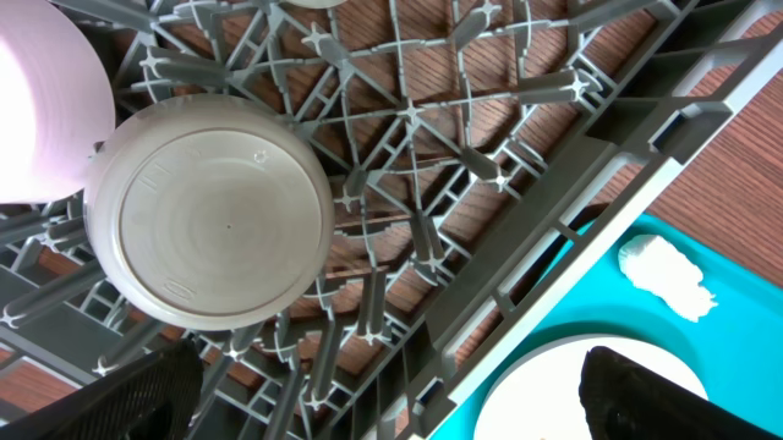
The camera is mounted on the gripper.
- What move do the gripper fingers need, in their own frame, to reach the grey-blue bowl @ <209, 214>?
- left by 8cm, up by 0cm and forward by 8cm
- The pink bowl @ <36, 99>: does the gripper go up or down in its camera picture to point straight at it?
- up
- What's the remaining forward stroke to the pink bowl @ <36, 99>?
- 12cm
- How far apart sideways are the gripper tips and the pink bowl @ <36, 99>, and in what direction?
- left by 17cm
